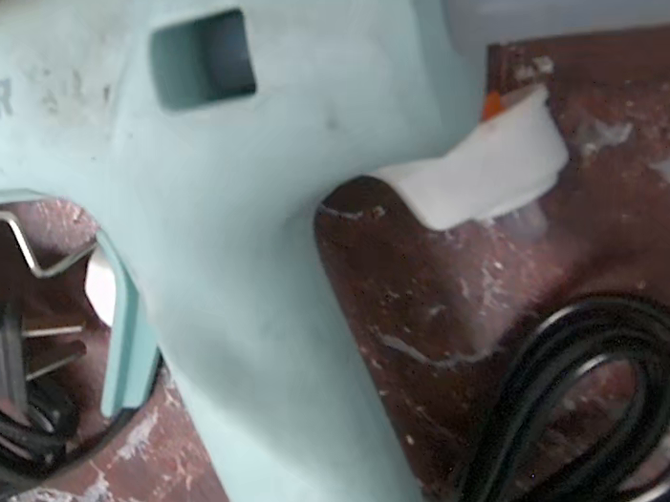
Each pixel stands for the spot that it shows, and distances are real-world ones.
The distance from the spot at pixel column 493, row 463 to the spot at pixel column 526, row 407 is 1.4cm.
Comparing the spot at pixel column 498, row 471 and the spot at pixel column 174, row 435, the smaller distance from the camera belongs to the spot at pixel column 498, row 471.
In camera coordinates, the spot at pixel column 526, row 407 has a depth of 15.4cm.
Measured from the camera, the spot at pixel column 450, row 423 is 17.0cm away.
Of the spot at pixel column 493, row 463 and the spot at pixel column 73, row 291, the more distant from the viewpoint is the spot at pixel column 73, row 291.
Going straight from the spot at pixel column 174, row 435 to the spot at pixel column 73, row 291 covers 4.9cm.
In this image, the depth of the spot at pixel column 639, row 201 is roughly 14.6cm.
